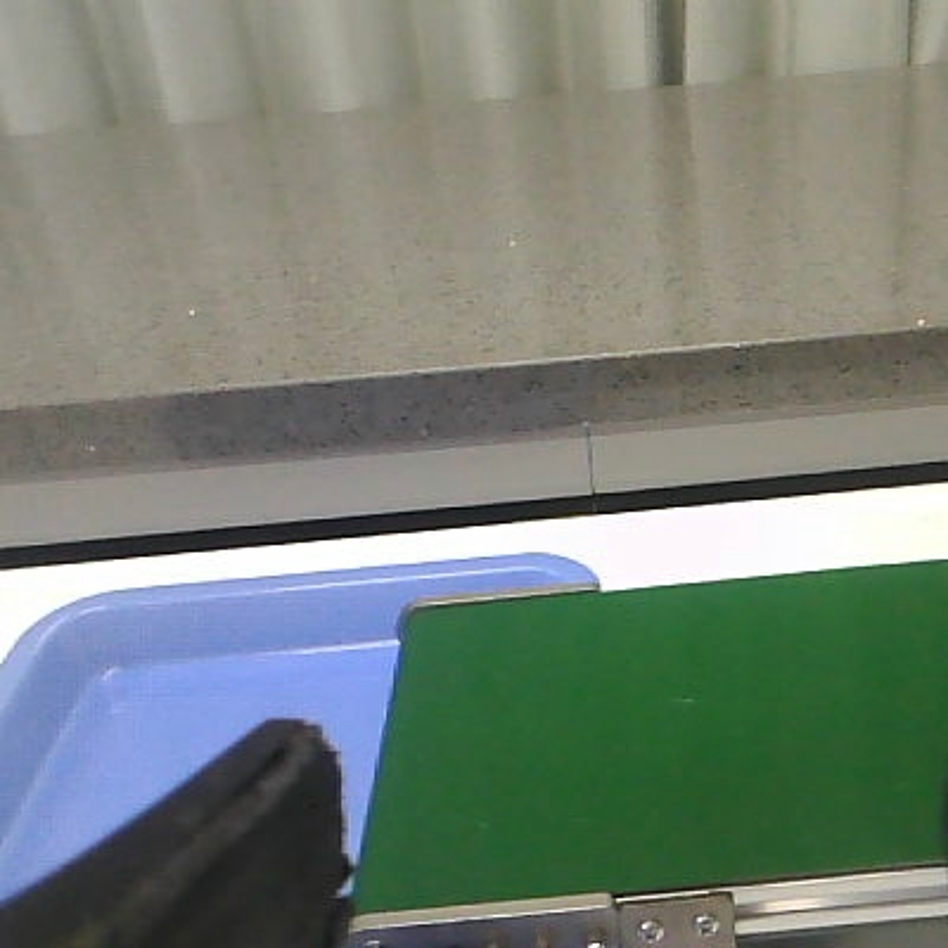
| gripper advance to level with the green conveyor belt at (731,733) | 9 in |
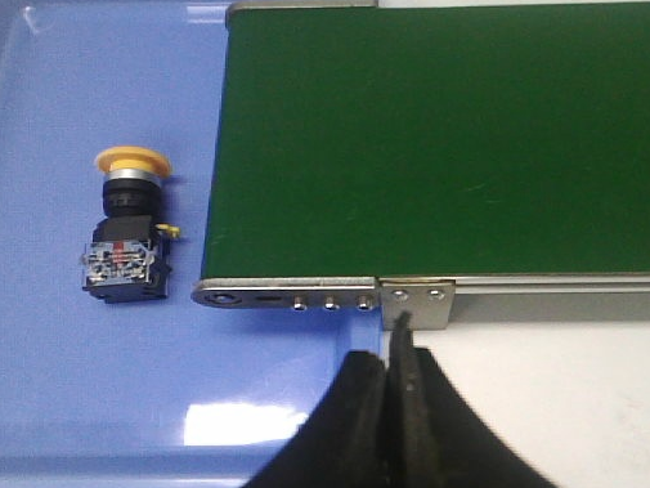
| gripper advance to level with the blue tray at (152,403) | 7 in |
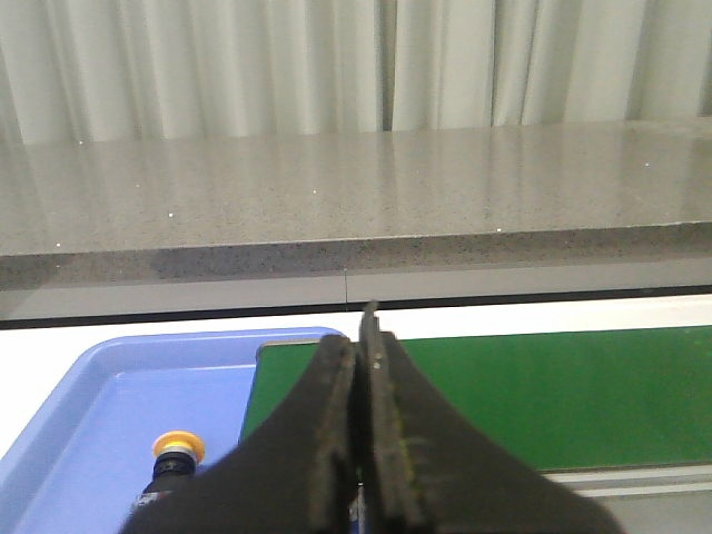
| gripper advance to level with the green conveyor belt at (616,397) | 9 in |
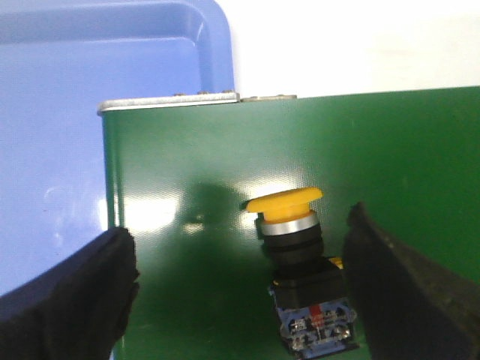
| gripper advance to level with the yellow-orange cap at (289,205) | 3 in |
